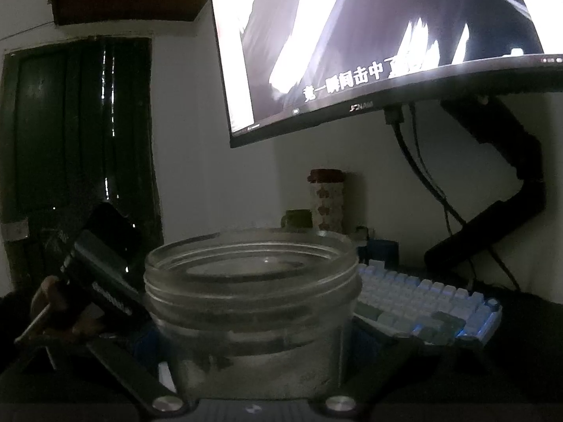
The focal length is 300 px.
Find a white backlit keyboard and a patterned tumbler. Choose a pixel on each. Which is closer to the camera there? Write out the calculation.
White backlit keyboard: pixel (425, 303), depth ≈ 31.9 cm
Patterned tumbler: pixel (329, 201), depth ≈ 65.2 cm
Depths: 31.9 < 65.2
Answer: white backlit keyboard
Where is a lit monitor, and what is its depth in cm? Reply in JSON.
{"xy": [374, 43], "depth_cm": 23.9}
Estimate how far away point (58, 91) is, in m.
1.069
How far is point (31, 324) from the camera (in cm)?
22.7
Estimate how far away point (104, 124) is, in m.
1.215
